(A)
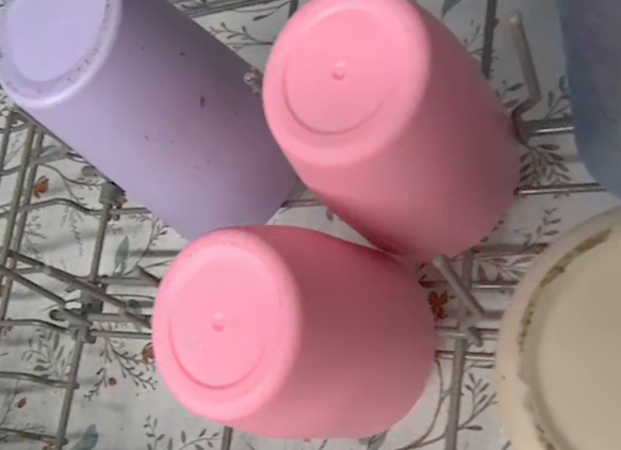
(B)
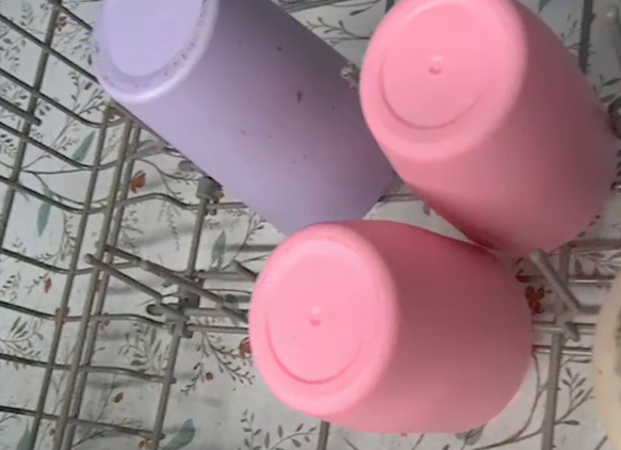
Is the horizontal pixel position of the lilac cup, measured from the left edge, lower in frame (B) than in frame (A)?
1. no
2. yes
1
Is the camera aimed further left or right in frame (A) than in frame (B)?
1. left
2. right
2
